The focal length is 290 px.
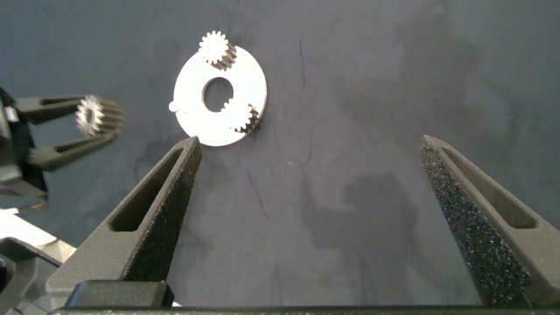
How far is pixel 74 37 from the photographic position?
1.545 ft

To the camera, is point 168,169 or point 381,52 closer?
point 168,169

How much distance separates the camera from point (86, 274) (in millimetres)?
67

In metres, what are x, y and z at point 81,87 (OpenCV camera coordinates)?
(-0.332, -0.115, 0.463)

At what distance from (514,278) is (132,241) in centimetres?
9.8

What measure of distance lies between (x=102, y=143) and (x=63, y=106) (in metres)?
0.06

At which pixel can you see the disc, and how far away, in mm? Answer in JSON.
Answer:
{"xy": [253, 87], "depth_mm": 372}

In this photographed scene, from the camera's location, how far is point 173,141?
0.41 m

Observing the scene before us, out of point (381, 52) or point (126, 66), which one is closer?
point (381, 52)

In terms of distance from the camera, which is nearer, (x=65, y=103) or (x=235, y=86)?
(x=65, y=103)

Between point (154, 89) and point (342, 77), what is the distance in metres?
0.28

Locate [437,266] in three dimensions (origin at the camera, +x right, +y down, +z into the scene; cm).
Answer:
(16.8, 11.9, 30.9)

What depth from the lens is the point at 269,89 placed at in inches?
14.61

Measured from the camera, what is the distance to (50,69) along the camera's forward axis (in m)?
0.48

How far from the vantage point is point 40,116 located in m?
0.28

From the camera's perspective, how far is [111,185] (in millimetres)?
439

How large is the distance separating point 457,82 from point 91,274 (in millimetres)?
356

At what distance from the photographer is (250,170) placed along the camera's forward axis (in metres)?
0.38
